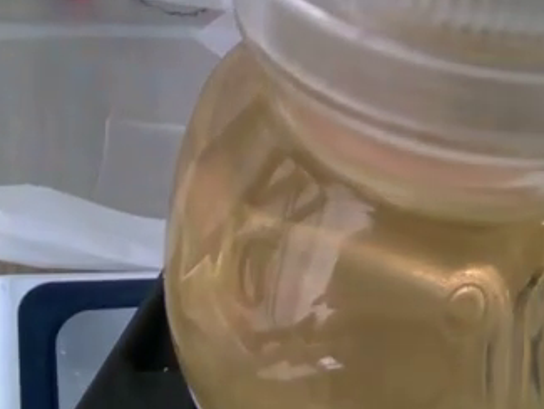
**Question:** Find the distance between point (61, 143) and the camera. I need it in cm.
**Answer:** 29.4 centimetres.

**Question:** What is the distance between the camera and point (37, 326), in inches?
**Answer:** 8.7 inches.

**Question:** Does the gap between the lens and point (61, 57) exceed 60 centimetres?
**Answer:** No.

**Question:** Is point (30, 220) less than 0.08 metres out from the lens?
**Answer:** No.

